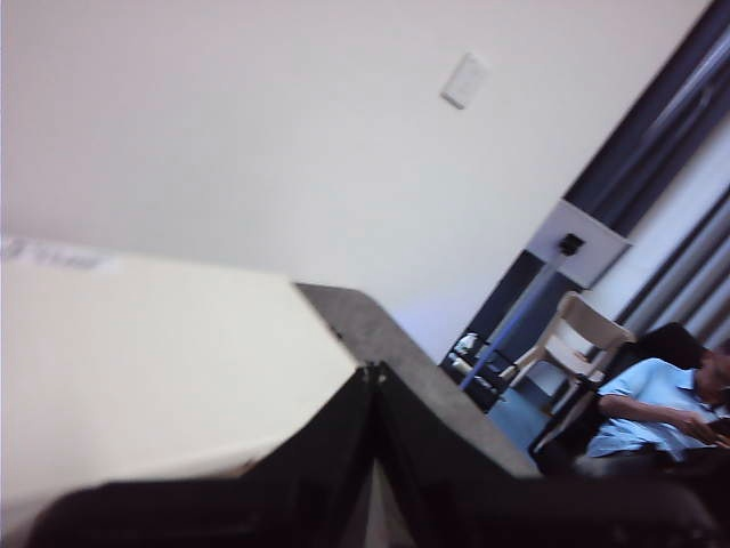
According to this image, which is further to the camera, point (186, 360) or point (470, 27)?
point (470, 27)

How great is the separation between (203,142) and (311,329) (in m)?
0.393

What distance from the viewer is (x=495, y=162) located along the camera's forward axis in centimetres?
122.1

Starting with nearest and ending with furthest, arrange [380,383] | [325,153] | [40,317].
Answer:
[380,383] → [40,317] → [325,153]

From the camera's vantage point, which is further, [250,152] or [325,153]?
[325,153]

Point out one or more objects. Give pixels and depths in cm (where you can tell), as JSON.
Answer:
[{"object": "seated person", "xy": [650, 418], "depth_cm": 178.8}, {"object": "chair", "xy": [569, 337]}]

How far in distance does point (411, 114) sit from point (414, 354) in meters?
0.484

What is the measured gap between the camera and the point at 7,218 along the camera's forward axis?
2.133ft

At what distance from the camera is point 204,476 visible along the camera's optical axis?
0.304 meters

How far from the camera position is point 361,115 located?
0.895 metres

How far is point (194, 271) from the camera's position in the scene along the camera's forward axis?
47.3cm

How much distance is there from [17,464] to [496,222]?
1.284 metres

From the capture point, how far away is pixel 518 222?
146.3cm

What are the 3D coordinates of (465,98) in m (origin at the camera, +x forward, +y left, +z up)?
(1.025, -0.182, 0.348)

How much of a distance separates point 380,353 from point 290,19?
59.8 centimetres

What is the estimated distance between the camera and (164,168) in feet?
2.420

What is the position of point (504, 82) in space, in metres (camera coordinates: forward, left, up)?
(1.062, -0.268, 0.392)

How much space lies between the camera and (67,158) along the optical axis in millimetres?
650
